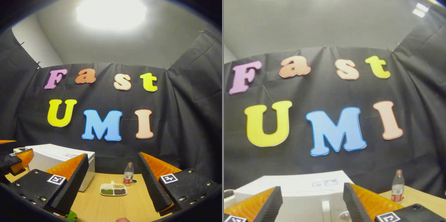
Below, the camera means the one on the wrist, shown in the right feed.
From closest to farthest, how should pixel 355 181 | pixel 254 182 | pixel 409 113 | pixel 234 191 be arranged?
pixel 234 191, pixel 254 182, pixel 355 181, pixel 409 113

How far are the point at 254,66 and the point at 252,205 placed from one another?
4.204ft

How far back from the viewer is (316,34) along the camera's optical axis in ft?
7.32

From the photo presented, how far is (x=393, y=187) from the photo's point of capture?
51.8 centimetres

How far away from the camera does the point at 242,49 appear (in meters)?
2.18

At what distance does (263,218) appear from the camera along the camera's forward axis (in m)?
0.06

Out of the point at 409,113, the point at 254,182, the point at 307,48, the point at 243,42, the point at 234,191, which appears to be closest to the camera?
the point at 234,191

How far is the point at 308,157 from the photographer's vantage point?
2.522 feet

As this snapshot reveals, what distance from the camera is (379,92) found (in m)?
1.03

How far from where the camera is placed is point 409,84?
1.07 m

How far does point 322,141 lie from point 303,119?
8.00 inches

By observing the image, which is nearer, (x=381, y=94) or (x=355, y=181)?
(x=355, y=181)

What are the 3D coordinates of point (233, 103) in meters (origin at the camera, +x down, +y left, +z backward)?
(-0.090, 0.776, -0.821)

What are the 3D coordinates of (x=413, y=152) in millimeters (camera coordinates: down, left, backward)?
(323, -618, -860)

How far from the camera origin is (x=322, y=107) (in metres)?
0.91

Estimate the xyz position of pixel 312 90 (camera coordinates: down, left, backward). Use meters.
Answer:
(-0.170, 0.162, -0.955)

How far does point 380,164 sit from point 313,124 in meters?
0.55

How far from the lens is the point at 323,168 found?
2.495ft

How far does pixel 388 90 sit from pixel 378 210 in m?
1.10

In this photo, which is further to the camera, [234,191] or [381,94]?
[381,94]

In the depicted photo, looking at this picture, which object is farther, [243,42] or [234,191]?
[243,42]

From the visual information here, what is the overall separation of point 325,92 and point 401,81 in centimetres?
72.2

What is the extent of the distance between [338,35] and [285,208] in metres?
2.87
